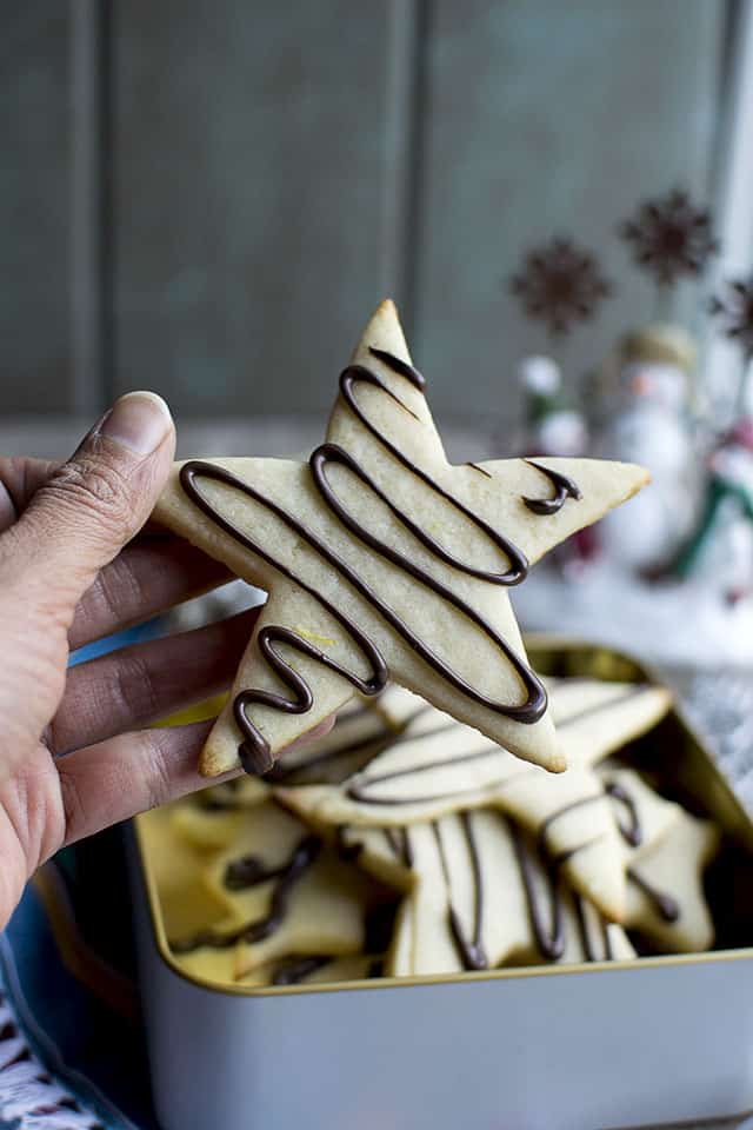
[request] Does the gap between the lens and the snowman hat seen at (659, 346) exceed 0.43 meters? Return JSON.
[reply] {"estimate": true}
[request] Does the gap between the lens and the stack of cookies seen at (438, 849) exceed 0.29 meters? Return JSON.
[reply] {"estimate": true}
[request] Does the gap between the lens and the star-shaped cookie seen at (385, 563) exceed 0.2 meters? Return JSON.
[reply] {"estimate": true}
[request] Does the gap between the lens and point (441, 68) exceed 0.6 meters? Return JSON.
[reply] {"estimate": true}
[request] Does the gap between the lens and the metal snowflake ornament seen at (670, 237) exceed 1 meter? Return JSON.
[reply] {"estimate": false}
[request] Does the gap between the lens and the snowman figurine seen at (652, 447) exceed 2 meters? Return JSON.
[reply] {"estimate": false}
